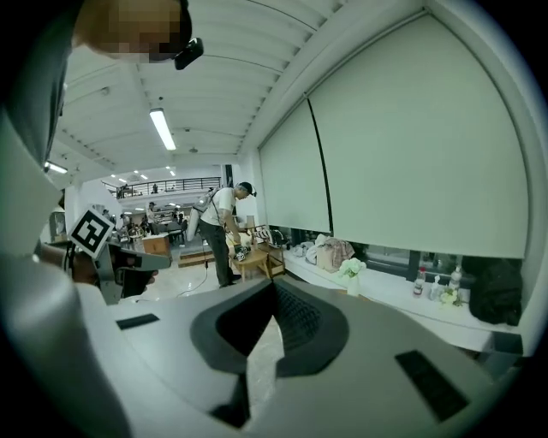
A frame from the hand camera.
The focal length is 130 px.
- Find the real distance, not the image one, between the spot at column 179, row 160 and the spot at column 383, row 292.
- 185.9 inches.
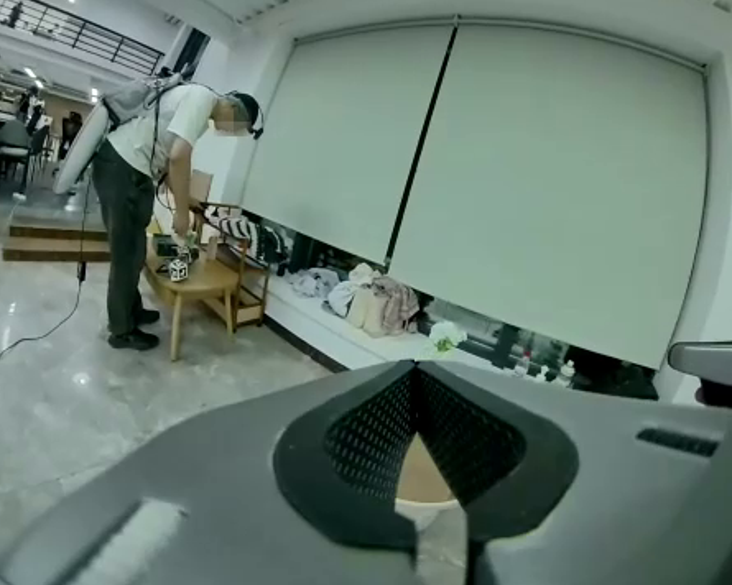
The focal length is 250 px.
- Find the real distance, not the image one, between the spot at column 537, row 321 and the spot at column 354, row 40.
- 102.3 inches.
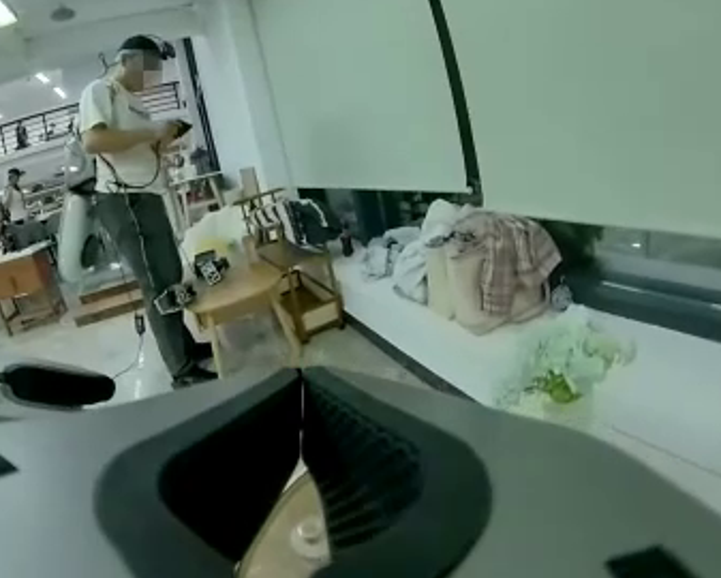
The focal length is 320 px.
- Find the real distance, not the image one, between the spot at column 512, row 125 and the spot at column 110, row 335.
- 116.2 inches.
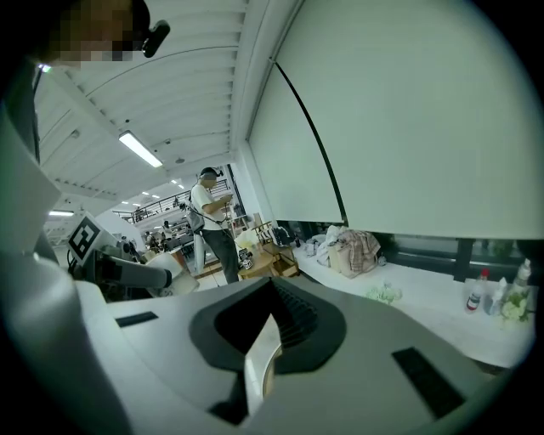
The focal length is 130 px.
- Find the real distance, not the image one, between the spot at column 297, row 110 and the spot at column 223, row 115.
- 67.1 inches.
